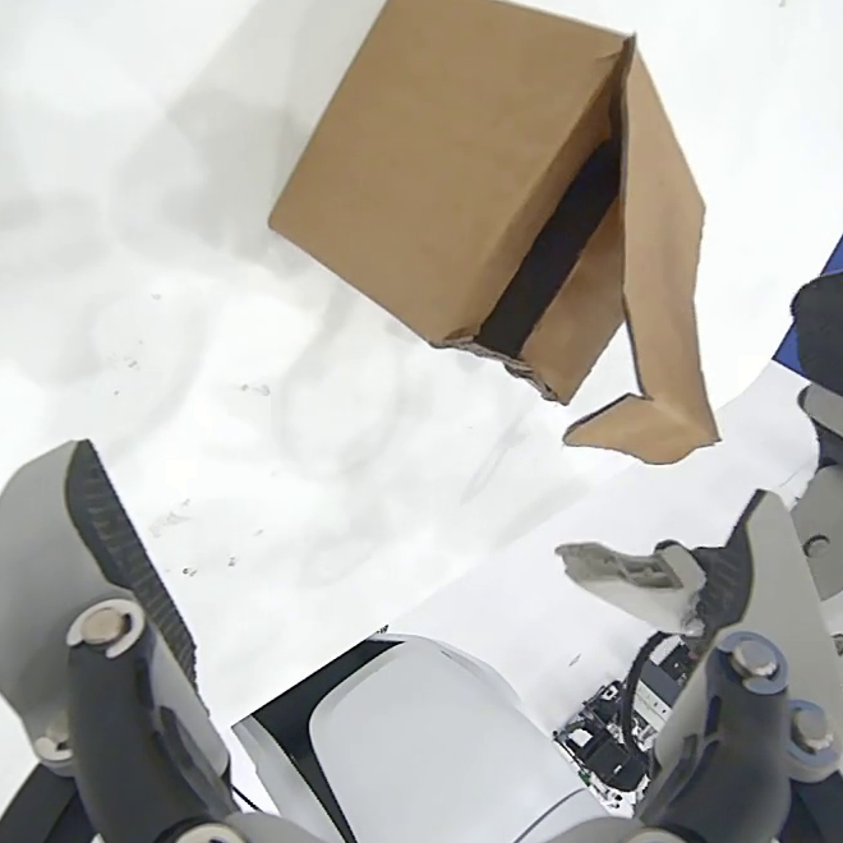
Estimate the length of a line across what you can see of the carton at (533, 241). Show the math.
True size ≈ 8.1 cm
Edge pixels: (457, 349), (651, 77)
Size in pixels = sqrt((651 - 457)^2 + (349 - 77)^2) = 334 px
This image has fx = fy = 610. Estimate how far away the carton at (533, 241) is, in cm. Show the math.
Depth = focal length * true size / size in pixels = 610 * 8.1 / 334 = 14.8 cm
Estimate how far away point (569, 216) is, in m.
0.16
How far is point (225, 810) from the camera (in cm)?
7.2
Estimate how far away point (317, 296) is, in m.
0.22
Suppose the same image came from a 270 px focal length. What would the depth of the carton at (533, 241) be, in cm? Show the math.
Depth = focal length * true size / size in pixels = 270 * 8.1 / 334 = 6.5 cm
